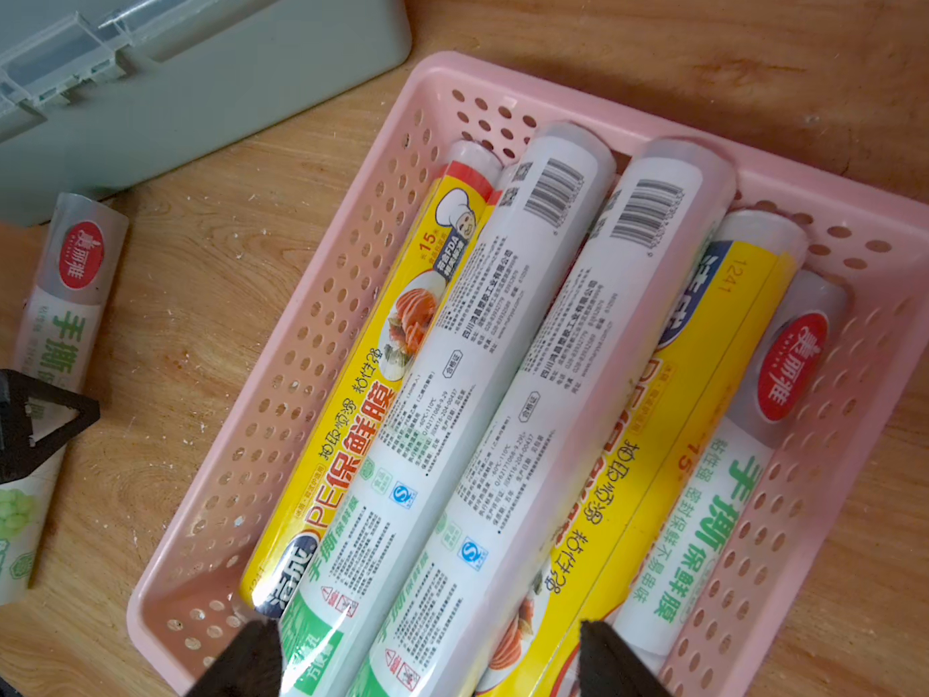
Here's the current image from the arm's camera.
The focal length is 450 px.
**Question:** How far the fingers are from the pink basket at 887,241?
(1) 23 centimetres
(2) 52 centimetres
**Answer:** (1) 23 centimetres

